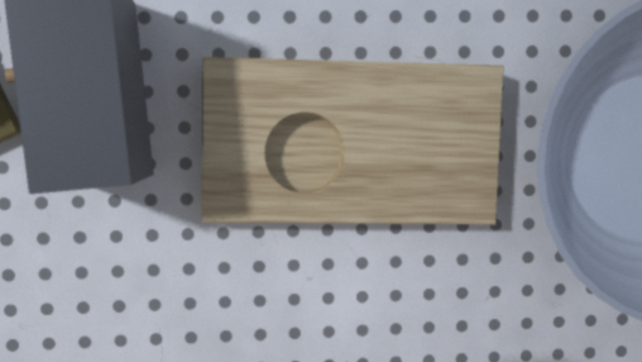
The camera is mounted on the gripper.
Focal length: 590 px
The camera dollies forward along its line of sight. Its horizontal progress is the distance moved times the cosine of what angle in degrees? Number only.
80

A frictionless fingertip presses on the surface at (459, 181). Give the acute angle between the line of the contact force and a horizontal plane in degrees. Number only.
90

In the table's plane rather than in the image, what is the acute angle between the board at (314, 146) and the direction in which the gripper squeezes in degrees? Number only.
2

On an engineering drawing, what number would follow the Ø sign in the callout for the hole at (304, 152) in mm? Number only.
33

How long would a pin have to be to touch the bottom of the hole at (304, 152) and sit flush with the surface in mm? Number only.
10

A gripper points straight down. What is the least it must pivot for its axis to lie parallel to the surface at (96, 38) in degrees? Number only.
90

